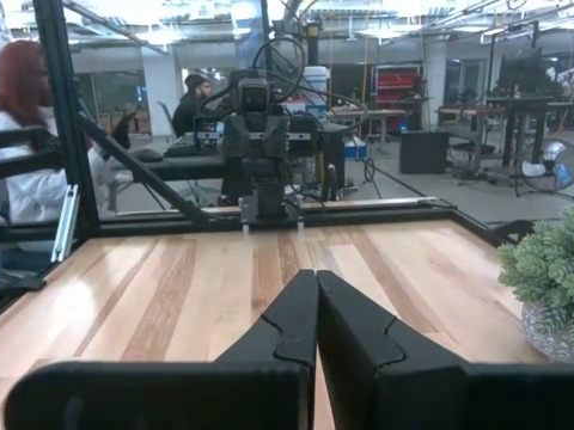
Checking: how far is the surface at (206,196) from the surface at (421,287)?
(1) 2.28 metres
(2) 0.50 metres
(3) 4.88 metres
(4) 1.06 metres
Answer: 2
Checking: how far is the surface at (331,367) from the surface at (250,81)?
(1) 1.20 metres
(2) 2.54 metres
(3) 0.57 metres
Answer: 3
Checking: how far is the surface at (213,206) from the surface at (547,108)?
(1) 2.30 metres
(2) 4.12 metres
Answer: 2
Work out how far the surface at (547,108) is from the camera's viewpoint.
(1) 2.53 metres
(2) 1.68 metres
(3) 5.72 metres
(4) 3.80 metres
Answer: 4
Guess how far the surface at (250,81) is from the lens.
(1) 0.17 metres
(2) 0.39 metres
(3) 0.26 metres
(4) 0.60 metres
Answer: 4
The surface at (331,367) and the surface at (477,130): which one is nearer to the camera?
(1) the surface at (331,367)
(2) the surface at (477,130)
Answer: 1
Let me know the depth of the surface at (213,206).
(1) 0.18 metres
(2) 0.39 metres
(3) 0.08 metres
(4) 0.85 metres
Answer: 4
